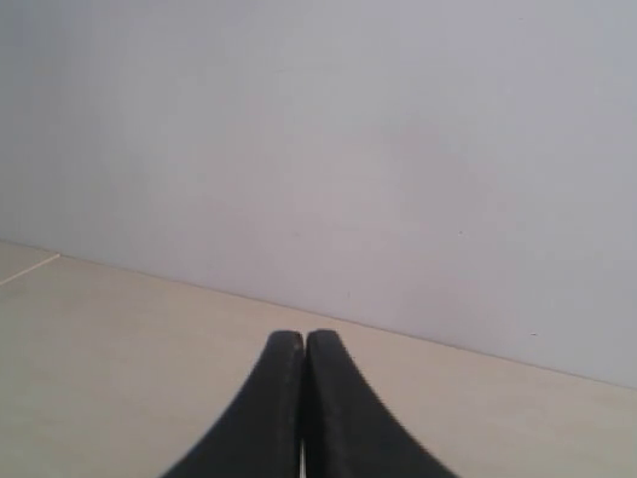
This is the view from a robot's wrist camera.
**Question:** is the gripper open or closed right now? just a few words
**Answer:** closed, or very nearly

**Question:** Calculate the distance from the surface at <294, 149> to the surface at <374, 281>. Tell me briefly.
**Answer:** I'd say 0.194 m.

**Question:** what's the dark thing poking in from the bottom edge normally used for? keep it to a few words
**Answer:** gripping and picking things up

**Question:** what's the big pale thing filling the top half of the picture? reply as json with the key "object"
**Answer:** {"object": "wall"}

